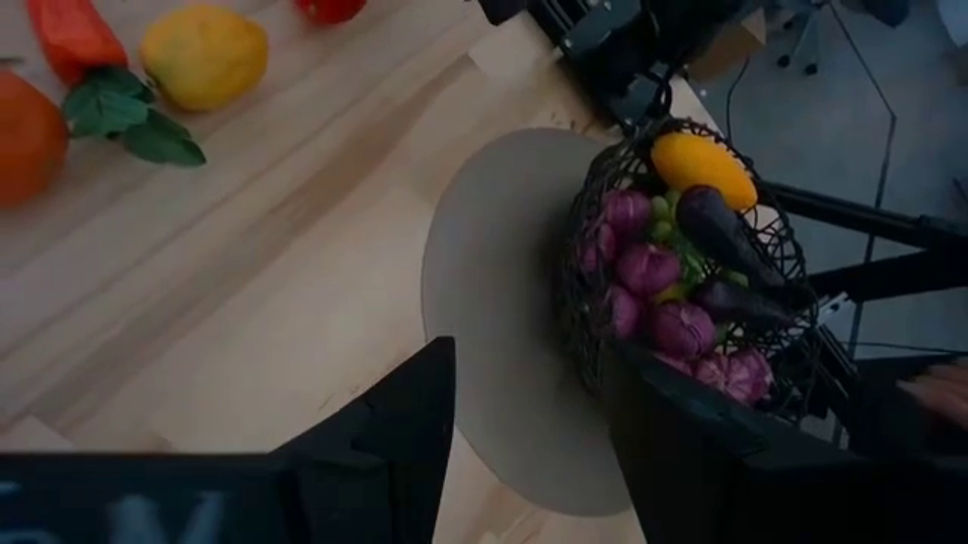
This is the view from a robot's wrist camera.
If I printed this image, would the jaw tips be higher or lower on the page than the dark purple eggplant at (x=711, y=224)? lower
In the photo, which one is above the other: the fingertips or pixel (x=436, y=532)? the fingertips
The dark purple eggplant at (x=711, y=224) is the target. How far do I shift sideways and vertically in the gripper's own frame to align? right: 0.165 meters, down: 0.037 meters
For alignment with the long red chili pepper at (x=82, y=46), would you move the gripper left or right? left
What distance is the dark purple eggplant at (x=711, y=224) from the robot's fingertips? around 0.327 meters
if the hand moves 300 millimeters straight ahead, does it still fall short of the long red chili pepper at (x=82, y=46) no
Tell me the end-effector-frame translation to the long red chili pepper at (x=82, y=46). left: 0.232 meters, up: 0.083 meters, forward: 0.194 meters
